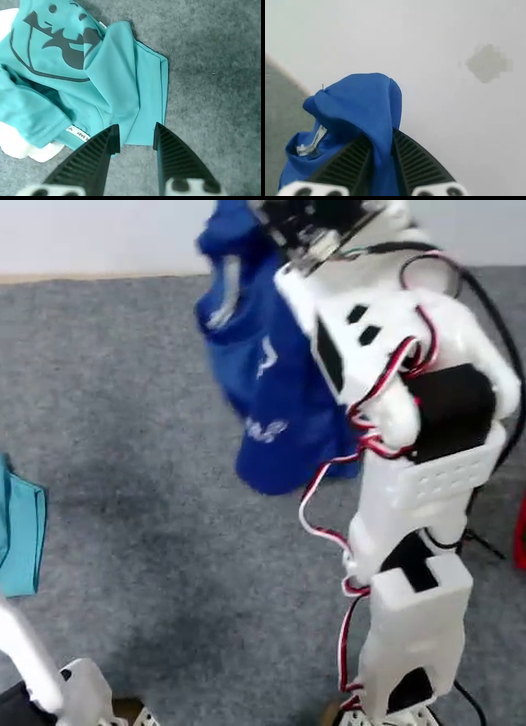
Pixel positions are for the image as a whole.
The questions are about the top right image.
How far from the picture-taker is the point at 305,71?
52.8 cm

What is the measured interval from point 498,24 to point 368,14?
0.286m

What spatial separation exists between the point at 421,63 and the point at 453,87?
9.2 cm

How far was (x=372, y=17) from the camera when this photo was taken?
0.440m

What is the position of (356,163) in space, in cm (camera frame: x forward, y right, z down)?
(9.4, -2.2, 3.3)

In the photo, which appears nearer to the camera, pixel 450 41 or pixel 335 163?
pixel 335 163

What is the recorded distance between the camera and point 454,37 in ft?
1.255

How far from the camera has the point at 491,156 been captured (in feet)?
1.232

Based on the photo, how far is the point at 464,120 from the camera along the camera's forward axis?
400 mm

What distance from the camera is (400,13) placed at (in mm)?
419

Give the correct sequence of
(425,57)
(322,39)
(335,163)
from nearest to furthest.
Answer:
(335,163), (425,57), (322,39)

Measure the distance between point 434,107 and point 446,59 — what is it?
0.361ft

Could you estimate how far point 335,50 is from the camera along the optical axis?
1.574 feet

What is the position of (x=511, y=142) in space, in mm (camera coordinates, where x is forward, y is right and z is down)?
(362, 220, 86)

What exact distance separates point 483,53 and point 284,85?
0.499 metres

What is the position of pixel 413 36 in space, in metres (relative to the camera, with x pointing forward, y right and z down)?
(0.413, 0.031, -0.139)

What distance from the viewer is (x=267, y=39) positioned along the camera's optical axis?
53.6cm

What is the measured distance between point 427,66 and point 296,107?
346 mm

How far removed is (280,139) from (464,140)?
0.394 m

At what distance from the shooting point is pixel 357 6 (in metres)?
0.455

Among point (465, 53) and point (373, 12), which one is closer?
point (465, 53)

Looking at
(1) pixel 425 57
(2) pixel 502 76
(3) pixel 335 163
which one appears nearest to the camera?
(3) pixel 335 163
